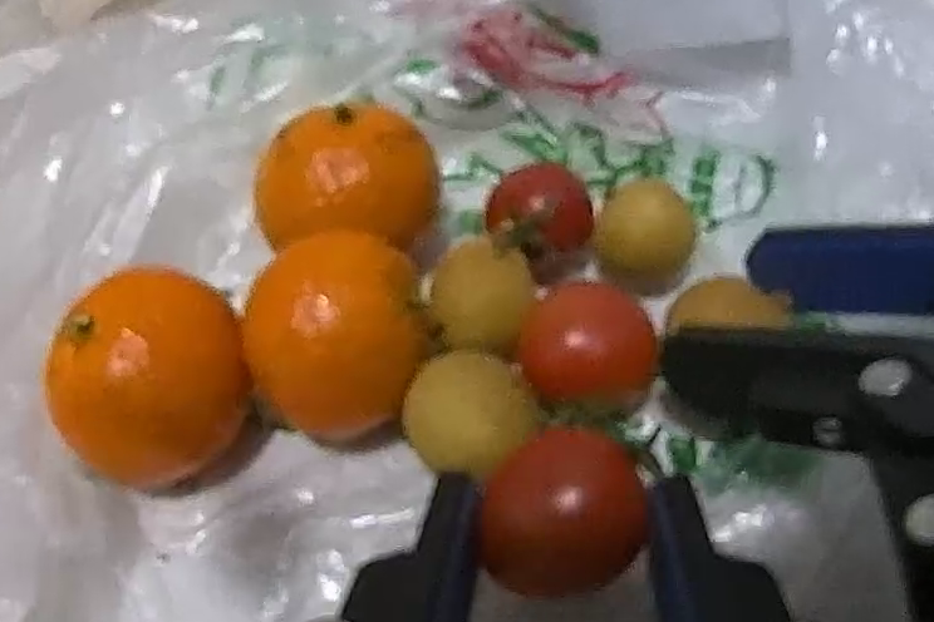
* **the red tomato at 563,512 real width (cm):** 2.4
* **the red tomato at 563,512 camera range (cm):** 10.6
